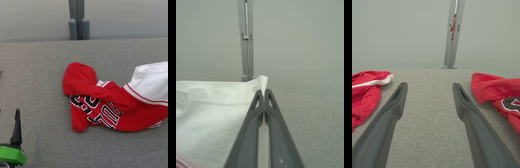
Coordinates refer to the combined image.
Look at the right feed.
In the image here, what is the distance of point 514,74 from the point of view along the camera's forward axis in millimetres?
440

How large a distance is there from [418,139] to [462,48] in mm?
655

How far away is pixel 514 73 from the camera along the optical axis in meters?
0.462

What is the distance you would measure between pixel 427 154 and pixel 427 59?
0.627 m

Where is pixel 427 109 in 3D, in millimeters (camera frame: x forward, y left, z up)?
(255, 18, -56)

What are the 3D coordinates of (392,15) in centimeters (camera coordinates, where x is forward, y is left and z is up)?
(58.2, 23.6, 36.8)

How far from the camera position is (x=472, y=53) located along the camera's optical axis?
2.491ft

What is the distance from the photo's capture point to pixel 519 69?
873 millimetres

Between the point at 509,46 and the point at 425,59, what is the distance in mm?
545

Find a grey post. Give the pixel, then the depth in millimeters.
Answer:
[453, 47], 723 millimeters

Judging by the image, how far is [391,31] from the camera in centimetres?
62.1

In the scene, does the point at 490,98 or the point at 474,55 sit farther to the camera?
the point at 474,55

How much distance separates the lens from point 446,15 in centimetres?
61.9

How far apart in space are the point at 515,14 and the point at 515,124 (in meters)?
0.732

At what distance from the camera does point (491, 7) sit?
2.041ft

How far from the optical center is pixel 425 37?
66.5cm

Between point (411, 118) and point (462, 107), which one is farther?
point (411, 118)

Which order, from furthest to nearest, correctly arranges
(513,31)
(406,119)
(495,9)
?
(513,31) → (495,9) → (406,119)
